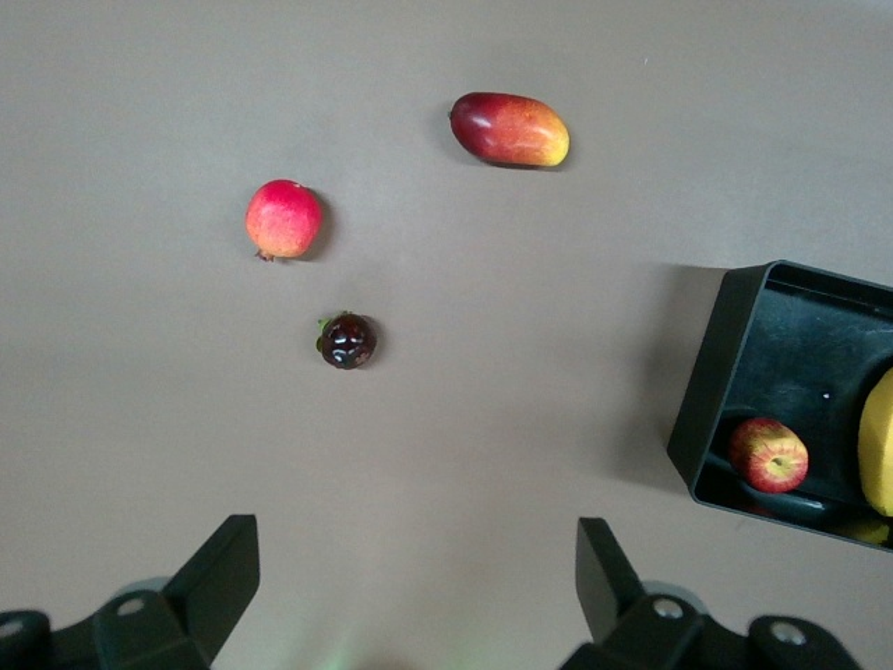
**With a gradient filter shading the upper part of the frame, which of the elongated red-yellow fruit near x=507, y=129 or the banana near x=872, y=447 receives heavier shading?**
The elongated red-yellow fruit

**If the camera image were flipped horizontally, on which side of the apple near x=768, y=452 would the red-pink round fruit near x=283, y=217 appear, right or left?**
Right

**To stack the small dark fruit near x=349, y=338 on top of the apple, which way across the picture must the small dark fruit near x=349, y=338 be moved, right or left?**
Right

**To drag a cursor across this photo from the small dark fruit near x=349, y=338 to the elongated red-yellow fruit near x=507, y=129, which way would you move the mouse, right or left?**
Right

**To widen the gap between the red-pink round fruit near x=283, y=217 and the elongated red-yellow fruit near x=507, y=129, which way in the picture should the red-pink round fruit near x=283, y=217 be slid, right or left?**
Left

